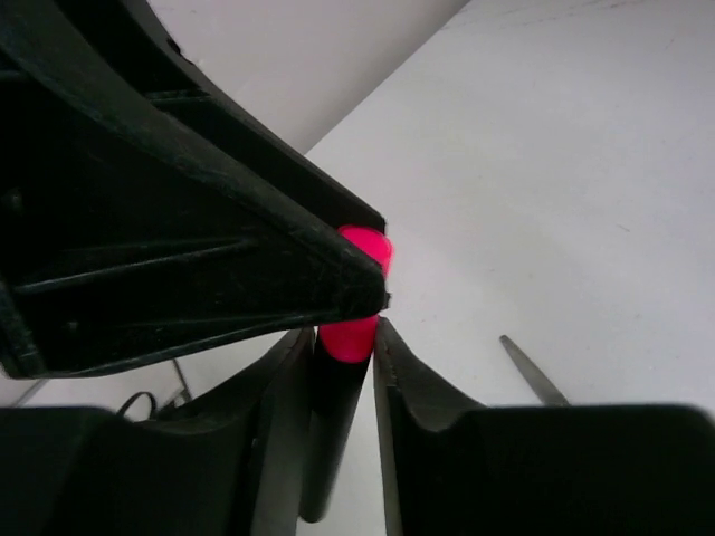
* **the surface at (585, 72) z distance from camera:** 47 cm
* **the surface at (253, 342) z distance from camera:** 50 cm
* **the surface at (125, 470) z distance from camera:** 4 cm
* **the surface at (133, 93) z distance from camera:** 9 cm
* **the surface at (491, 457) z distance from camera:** 3 cm
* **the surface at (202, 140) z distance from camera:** 9 cm
